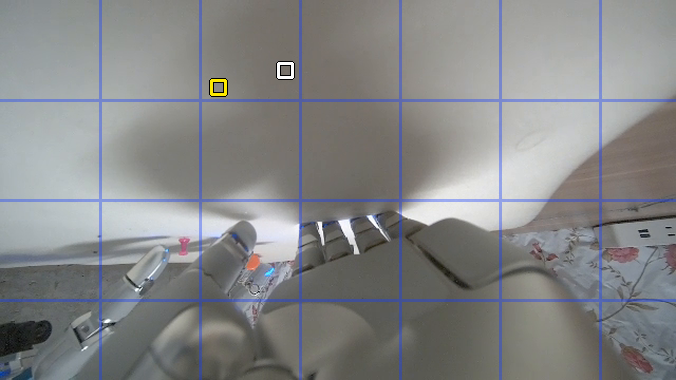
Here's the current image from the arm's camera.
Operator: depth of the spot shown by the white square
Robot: 4.8 cm
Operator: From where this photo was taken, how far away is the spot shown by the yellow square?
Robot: 5.1 cm
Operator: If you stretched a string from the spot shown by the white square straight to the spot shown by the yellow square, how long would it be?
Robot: 1.6 cm
